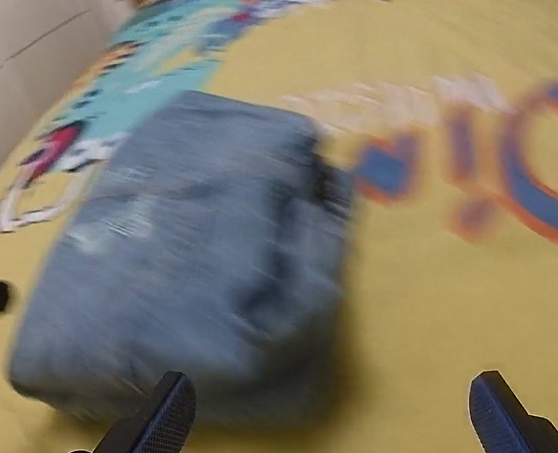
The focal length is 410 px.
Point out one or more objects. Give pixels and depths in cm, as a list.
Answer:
- jacket (199, 262): 23.1 cm

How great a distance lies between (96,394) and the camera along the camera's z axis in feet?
0.707

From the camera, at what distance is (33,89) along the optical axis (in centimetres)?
144.3

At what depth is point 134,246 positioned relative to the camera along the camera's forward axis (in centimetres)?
26.6

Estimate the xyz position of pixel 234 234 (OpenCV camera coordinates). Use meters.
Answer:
(-0.026, 0.004, 0.241)

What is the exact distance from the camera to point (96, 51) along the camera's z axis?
5.927ft

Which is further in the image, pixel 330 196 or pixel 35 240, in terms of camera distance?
pixel 35 240

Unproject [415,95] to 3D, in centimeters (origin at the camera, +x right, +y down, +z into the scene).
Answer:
(15.2, -15.4, 44.1)

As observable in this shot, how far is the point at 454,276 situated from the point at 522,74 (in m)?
0.333

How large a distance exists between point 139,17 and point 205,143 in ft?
4.687

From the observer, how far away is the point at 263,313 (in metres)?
0.197

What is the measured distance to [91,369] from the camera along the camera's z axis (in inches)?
8.29

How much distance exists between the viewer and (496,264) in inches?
9.65

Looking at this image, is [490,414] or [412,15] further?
[412,15]

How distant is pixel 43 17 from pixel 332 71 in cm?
164.3

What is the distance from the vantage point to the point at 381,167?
35.9 centimetres

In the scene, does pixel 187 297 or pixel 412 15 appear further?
pixel 412 15

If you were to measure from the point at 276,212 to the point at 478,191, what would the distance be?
0.164 meters
